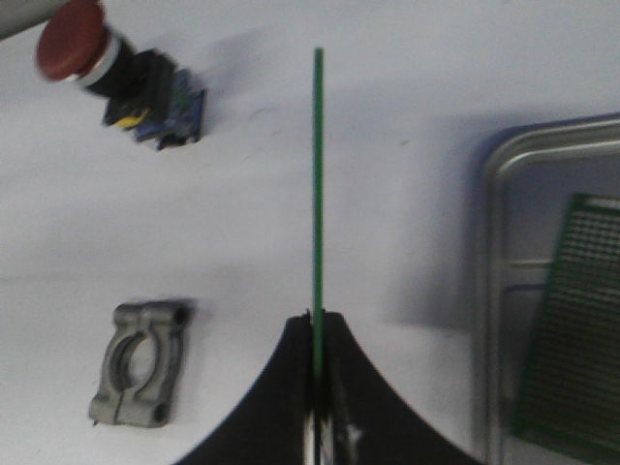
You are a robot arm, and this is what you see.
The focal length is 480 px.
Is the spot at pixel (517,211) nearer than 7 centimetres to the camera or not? No.
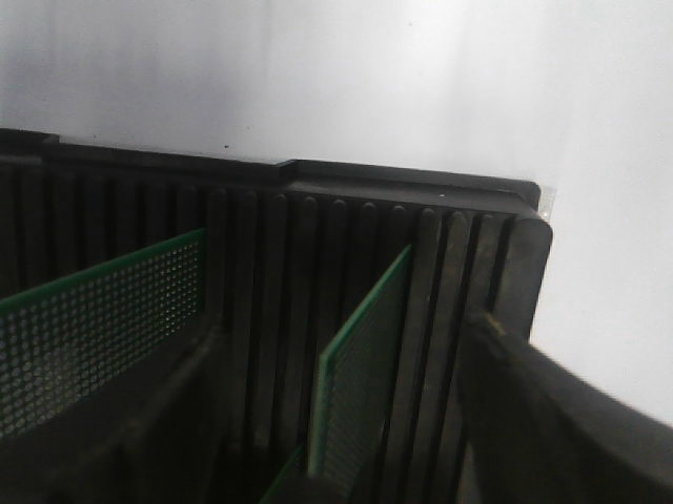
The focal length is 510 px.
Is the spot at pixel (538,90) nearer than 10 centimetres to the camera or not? No.
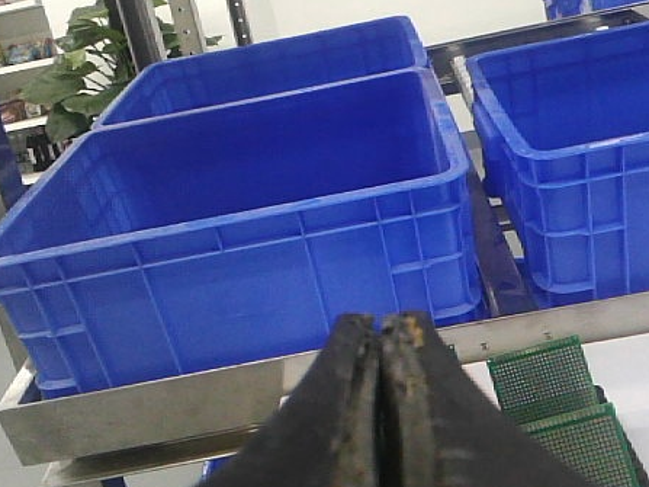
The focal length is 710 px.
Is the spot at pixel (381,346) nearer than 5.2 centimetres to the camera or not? No.
